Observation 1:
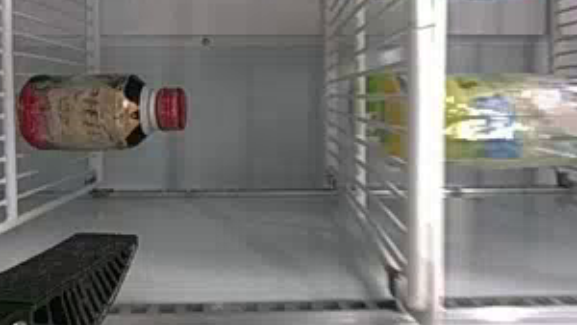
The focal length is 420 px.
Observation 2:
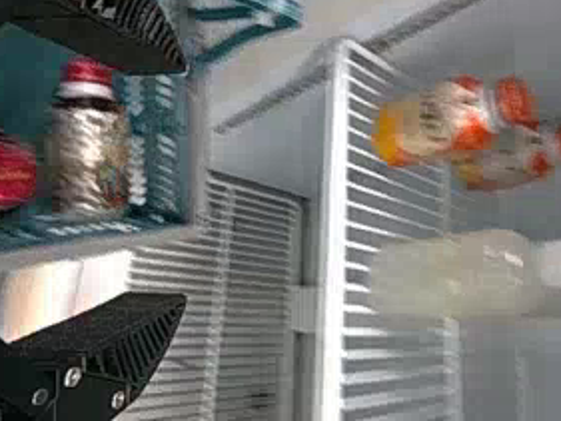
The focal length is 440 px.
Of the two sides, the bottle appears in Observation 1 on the left.
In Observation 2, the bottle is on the right.
